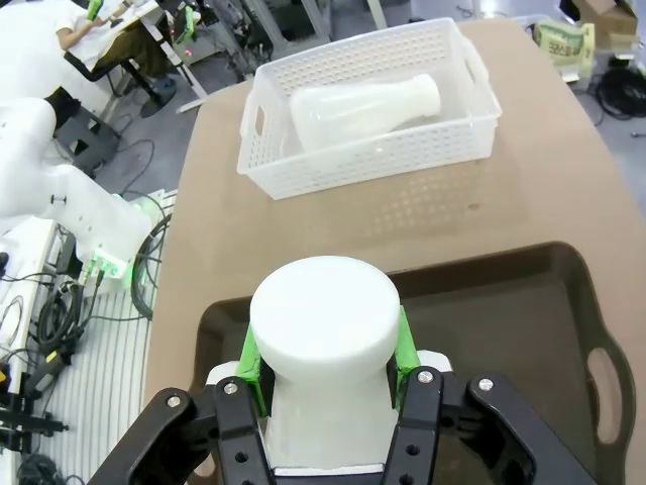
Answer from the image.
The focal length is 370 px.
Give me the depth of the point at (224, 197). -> 49.0 cm.
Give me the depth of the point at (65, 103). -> 195.0 cm.
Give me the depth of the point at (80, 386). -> 62.7 cm.
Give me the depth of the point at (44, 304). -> 74.1 cm.
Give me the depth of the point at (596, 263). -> 28.0 cm.
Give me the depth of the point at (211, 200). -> 49.8 cm.
